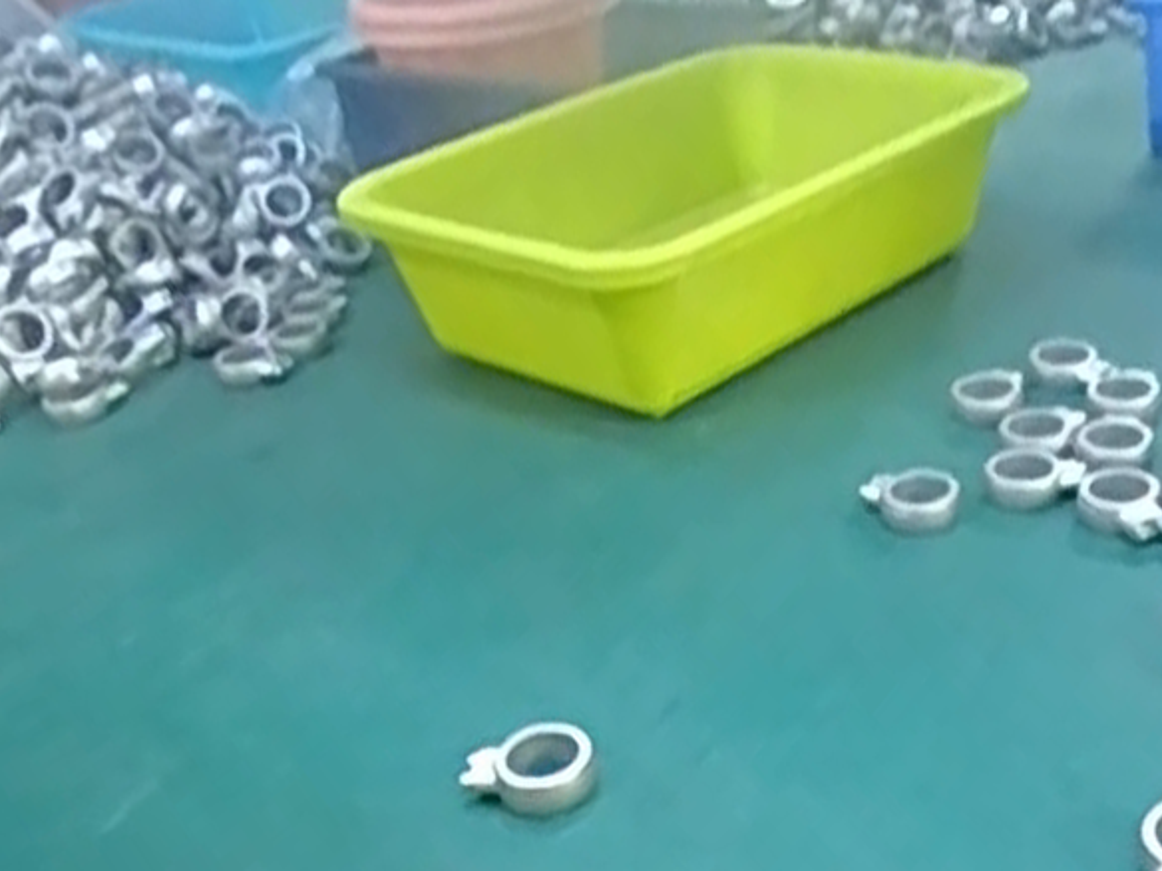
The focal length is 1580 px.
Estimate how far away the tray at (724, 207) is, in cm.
69.3
